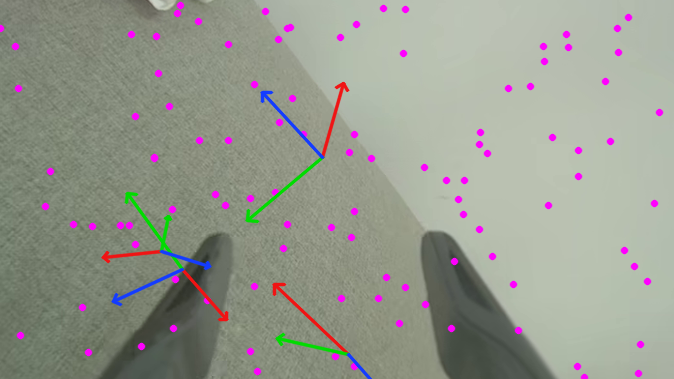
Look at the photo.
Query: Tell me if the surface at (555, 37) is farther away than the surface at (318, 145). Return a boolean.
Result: True
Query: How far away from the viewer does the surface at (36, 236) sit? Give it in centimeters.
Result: Maybe 16.1 cm.
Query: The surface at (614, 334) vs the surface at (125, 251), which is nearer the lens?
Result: That's the surface at (125, 251).
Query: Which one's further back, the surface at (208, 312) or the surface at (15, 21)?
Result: The surface at (15, 21) is more distant.
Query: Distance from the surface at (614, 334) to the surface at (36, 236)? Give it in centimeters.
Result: They're about 83.3 cm apart.
